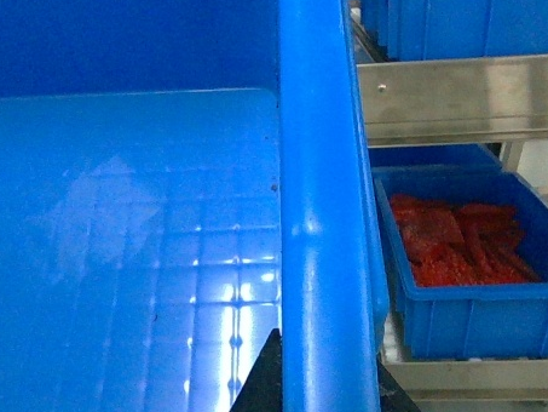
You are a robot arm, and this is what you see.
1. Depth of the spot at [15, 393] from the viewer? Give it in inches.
roughly 9.1 inches
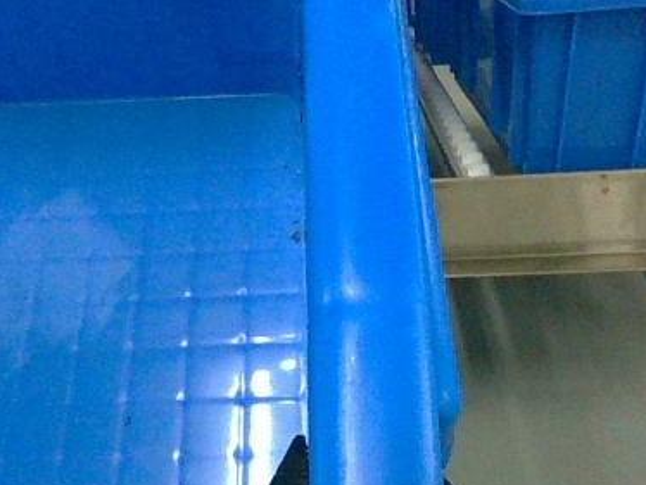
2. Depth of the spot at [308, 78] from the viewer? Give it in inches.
roughly 4.3 inches
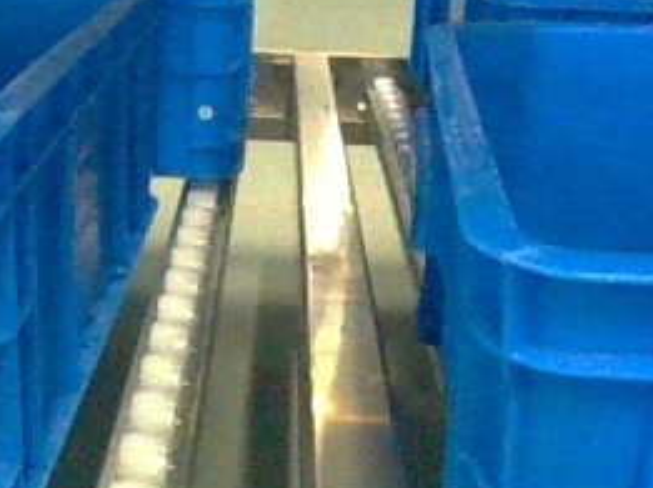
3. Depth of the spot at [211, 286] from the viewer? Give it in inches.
roughly 24.3 inches
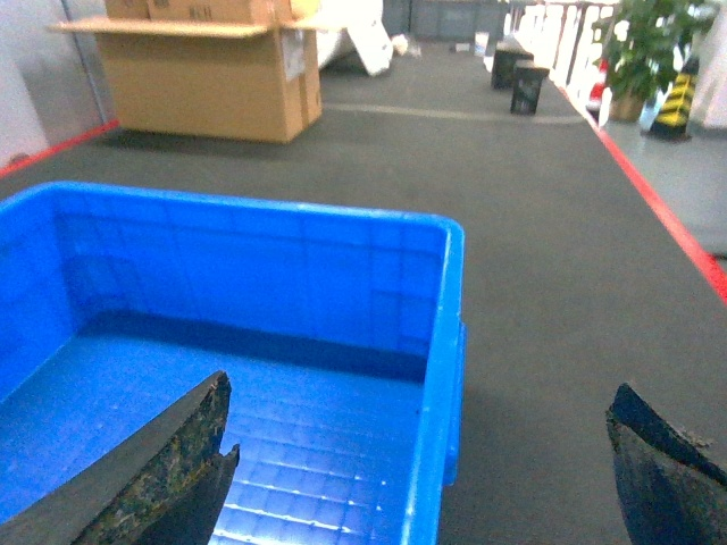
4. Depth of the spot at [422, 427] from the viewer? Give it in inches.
roughly 8.9 inches
